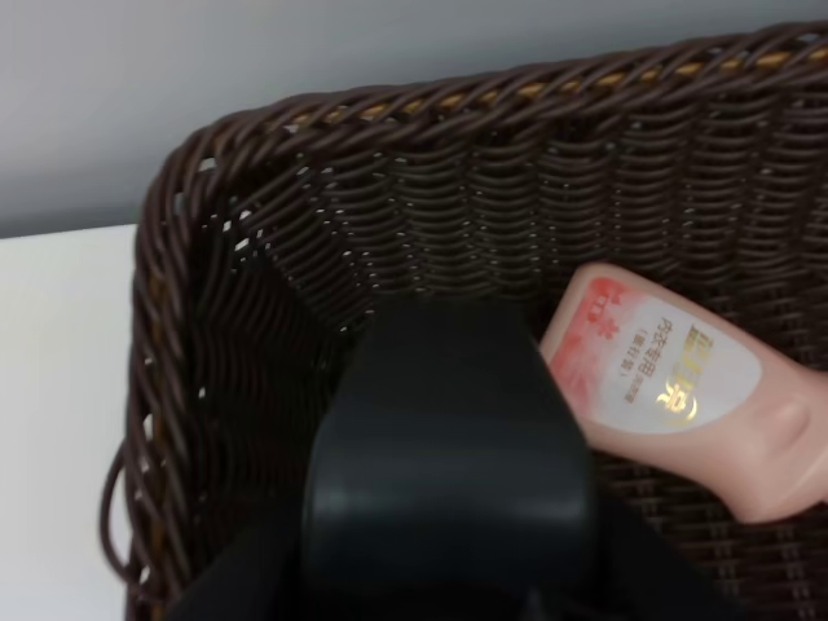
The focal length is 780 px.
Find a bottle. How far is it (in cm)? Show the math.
Pixel: (668, 388)
Opposite edges: (659, 468), (731, 324)
Span in pixels = sqrt((731 - 659)^2 + (468 - 324)^2) = 161 px
True span ≈ 4.3 cm
Depth = focal length * true span / span in pixels = 780 * 4.3 / 161 = 20.8 cm
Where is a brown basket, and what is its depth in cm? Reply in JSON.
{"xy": [670, 162], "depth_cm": 20.6}
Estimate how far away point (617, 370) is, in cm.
20.8
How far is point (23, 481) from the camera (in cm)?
26.4
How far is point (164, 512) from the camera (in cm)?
16.4
